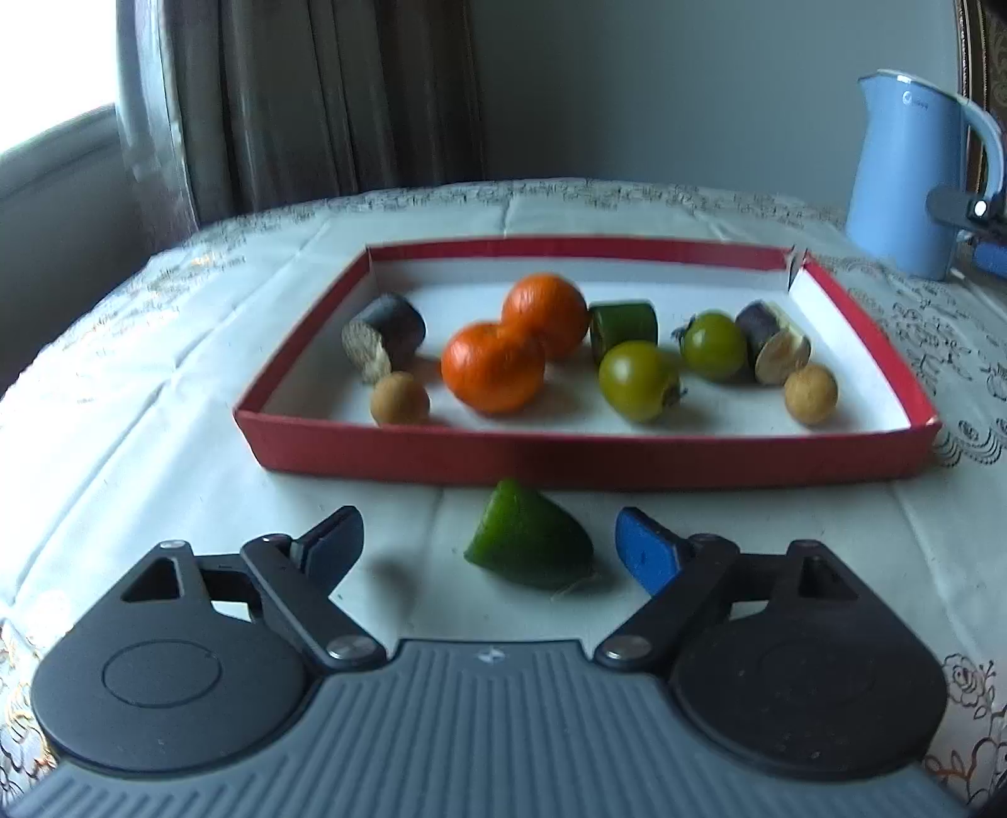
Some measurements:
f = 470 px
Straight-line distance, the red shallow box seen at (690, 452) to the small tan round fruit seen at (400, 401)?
0.115 metres.
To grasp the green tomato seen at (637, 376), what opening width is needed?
0.033 metres.
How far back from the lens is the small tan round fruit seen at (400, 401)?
0.193 metres.
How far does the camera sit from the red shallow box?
0.150 metres.
